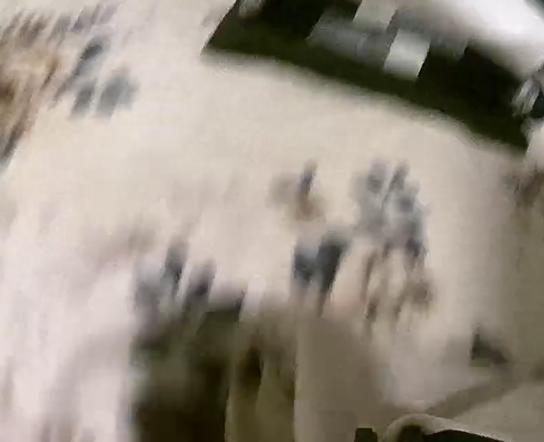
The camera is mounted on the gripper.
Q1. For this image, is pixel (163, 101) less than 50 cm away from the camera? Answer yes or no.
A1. yes

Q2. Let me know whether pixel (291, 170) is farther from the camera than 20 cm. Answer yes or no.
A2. yes

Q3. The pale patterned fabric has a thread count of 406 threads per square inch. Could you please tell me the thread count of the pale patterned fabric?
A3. 406 threads per square inch

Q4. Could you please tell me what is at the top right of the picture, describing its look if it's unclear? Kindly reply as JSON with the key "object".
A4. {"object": "a blurry, dark green or black flat item with grey and white patches"}

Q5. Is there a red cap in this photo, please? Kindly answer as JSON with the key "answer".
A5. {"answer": "no"}

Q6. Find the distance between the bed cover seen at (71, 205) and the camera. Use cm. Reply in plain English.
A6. Roughly 26.2 cm.

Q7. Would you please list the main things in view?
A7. Patterned pale fabric, dark item with light patches, dark blurry shape

